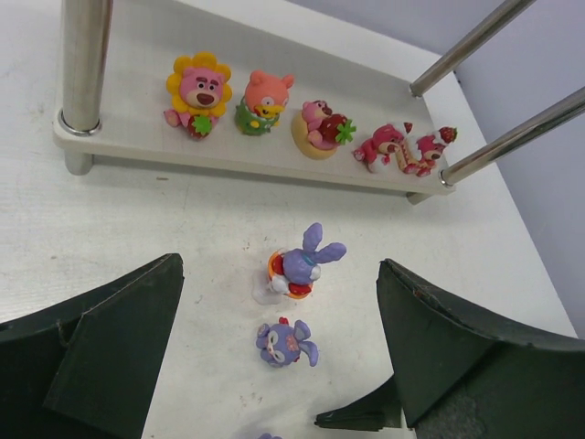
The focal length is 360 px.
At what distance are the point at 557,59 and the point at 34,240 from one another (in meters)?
0.929

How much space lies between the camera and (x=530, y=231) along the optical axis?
2.498ft

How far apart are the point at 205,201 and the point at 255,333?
5.74 inches

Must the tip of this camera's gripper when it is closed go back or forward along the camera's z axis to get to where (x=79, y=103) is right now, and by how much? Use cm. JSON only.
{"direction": "forward", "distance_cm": 10.3}

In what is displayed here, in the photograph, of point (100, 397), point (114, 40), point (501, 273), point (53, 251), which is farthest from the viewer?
point (501, 273)

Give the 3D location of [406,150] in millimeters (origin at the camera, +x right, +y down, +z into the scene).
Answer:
(149, -94, 462)

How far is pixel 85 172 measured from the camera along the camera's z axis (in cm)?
32.9

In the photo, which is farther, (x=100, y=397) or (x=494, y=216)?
(x=494, y=216)

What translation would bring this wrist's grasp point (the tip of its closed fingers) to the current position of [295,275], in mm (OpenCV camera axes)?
(10, 30, 177)

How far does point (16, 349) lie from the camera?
0.200 feet

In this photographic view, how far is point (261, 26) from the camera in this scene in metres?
0.543

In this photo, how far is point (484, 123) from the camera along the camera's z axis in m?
0.843

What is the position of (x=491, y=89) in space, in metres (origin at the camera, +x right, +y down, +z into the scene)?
(0.469, -0.313, 0.830)

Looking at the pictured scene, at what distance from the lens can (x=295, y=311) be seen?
387 mm

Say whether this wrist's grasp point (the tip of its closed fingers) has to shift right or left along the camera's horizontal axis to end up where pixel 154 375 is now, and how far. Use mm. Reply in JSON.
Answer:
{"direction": "left", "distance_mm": 41}

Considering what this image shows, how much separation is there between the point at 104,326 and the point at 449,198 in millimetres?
629

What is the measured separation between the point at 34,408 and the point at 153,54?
13.68 inches

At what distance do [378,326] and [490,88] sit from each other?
69.3cm

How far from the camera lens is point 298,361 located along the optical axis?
0.366m

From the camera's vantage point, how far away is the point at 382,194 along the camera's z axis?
53.5cm

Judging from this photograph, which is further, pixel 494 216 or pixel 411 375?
pixel 494 216

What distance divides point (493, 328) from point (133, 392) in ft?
0.323

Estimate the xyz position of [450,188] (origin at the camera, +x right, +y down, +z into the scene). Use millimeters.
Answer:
(229, -50, 514)

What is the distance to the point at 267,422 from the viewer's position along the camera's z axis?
32.9 centimetres

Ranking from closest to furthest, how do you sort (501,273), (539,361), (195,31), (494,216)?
(539,361) < (195,31) < (501,273) < (494,216)

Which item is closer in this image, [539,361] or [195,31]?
[539,361]

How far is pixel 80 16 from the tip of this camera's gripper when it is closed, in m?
0.178
